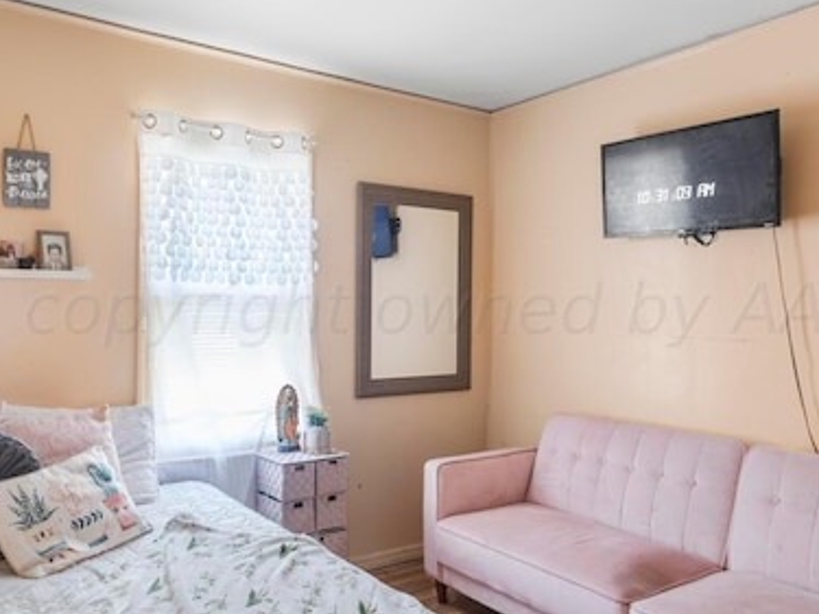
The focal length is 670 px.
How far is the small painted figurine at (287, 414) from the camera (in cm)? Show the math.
Opposite edges: (287, 384), (287, 452)
Physical size ≈ 33.3 cm
Size in pixels = 452 - 384 = 68 px
Distance from the camera = focal length * physical size / size in pixels = 670 * 33.3 / 68 = 328.1 cm
